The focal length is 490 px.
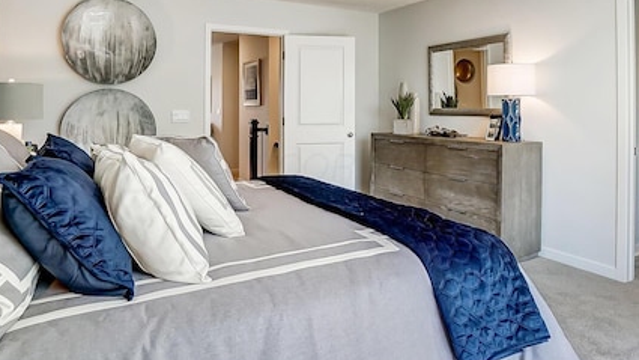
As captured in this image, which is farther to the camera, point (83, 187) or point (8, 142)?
point (8, 142)

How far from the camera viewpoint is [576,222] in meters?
3.66

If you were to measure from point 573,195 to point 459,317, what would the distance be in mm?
2688

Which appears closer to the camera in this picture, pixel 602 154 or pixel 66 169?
pixel 66 169

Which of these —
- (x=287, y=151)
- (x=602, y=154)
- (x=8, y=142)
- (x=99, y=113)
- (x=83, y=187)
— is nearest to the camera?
(x=83, y=187)

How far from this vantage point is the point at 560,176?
376cm

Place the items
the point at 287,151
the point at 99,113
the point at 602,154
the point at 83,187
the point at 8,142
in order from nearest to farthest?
the point at 83,187 < the point at 8,142 < the point at 602,154 < the point at 99,113 < the point at 287,151

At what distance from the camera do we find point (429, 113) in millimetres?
5091

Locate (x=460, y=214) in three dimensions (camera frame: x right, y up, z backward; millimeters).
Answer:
(1191, -290, -4040)

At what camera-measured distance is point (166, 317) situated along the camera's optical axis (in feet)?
3.85

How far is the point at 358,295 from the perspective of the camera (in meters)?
1.39

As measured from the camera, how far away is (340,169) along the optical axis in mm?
5455

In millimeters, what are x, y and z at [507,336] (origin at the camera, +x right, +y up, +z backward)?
(605, -502, -1548)

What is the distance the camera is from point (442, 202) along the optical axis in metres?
4.22

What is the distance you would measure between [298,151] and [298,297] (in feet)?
13.2

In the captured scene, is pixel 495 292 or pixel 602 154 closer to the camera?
pixel 495 292

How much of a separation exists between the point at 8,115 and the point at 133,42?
1507mm

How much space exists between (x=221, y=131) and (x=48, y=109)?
163 inches

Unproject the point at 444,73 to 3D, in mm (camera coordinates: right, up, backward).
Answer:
(1275, 1088, -4867)

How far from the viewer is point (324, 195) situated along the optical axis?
2.52 meters

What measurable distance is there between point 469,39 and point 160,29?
2.93 metres

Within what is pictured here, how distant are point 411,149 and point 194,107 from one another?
2.16m

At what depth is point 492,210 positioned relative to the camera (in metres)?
3.72
